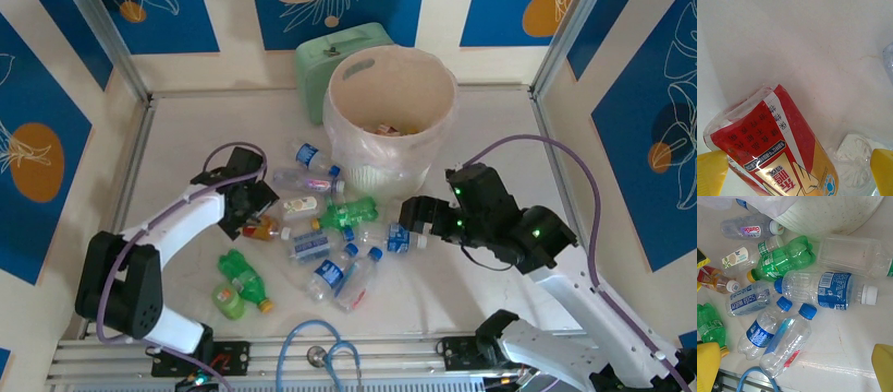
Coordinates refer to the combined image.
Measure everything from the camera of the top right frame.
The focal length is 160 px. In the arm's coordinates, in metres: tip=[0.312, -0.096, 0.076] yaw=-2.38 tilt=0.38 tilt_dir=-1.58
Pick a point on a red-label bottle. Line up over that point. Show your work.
Red-label bottle: pixel (782, 151)
Where the gripper would land: (796, 153)
Error right in the picture ≈ -0.009 m
Error up in the picture ≈ 0.003 m
Picture right, in the arm's axes = (cos(yaw), sin(yaw)) = (cos(-2.38), sin(-2.38)) = (-0.724, -0.690)
Picture up, in the arm's axes = (-sin(yaw), cos(yaw)) = (0.690, -0.724)
Move = error right × picture right + error up × picture up = -0.009 × (-0.724, -0.690) + 0.003 × (0.690, -0.724) = (0.009, 0.004) m
Goal = tip + move = (0.312, -0.096) + (0.009, 0.004) = (0.321, -0.092) m
Distance to move = √(0.009² + 0.004²) = 0.010 m
Lined up before the move (within 0.02 m)? 0.010 < 0.02, so yes
